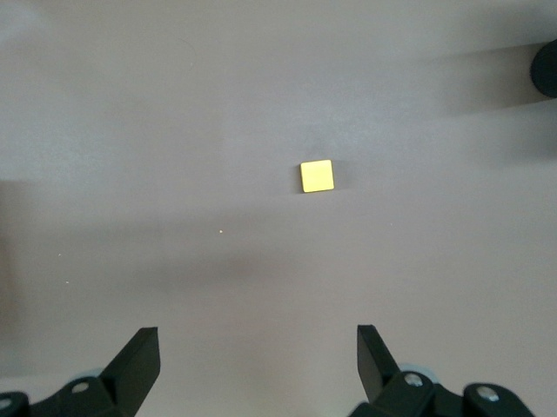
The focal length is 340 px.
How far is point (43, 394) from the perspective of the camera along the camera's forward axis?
67.1cm

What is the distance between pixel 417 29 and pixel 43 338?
2.950 feet

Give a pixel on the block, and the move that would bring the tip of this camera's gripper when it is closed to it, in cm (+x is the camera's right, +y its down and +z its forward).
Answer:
[317,177], offset (7.2, -11.4, 40.6)

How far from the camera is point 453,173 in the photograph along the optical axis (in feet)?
1.957

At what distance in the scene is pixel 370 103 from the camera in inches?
23.05

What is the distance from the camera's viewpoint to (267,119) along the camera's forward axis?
1.946 feet

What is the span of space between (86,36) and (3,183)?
0.311 m

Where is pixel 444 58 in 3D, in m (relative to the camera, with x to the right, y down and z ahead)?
(0.280, -0.260, 0.572)

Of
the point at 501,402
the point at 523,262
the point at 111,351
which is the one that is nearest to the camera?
the point at 501,402

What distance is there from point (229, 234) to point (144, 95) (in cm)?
29.0

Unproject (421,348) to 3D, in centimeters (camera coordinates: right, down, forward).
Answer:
(27.0, 26.6, 63.9)

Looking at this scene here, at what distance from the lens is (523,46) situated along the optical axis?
1.859 ft

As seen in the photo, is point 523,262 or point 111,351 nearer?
point 523,262

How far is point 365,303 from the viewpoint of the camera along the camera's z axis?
631mm

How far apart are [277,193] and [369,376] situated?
19.21 inches

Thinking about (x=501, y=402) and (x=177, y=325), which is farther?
(x=177, y=325)

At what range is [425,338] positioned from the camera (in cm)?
63.7

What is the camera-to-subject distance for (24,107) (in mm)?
600
